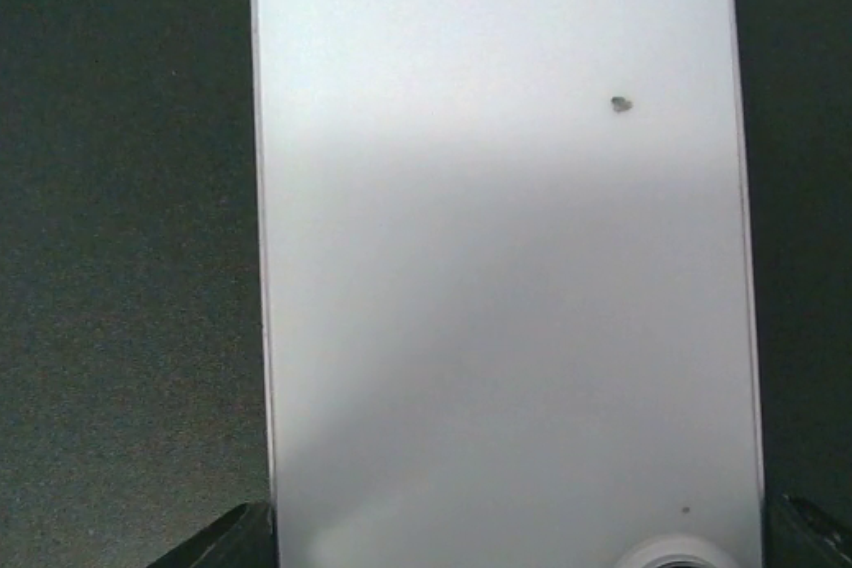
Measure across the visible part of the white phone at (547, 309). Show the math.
True span: about 7.2 cm
Edges: (264, 322), (753, 300)
Apparent span = sqrt((753 - 264)^2 + (322 - 300)^2) = 489 px
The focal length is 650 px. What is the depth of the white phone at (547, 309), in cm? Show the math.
Depth = focal length * true span / apparent span = 650 * 7.2 / 489 = 9.6 cm
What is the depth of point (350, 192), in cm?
9.5
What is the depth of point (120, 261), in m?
0.11
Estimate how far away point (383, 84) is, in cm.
9.5
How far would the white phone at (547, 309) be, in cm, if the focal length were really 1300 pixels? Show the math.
Depth = focal length * true span / apparent span = 1300 * 7.2 / 489 = 19.1 cm
